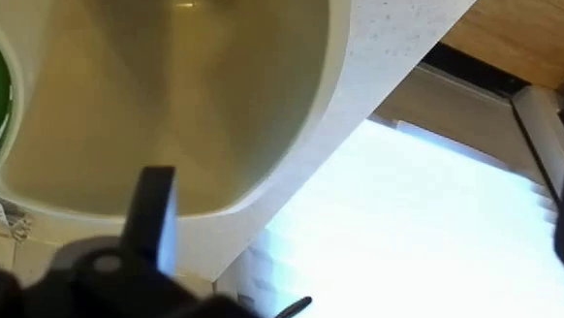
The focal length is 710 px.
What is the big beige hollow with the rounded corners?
a sink basin
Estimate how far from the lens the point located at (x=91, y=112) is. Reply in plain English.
It's roughly 506 millimeters from the lens.
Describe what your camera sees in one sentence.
A pale sink basin set in a light speckled countertop fills the upper left, with a very bright, overexposed area at the lower right and dark, blurry gripper parts along the bottom edge.
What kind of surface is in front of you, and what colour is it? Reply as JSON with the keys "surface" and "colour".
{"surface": "countertop", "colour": "white"}
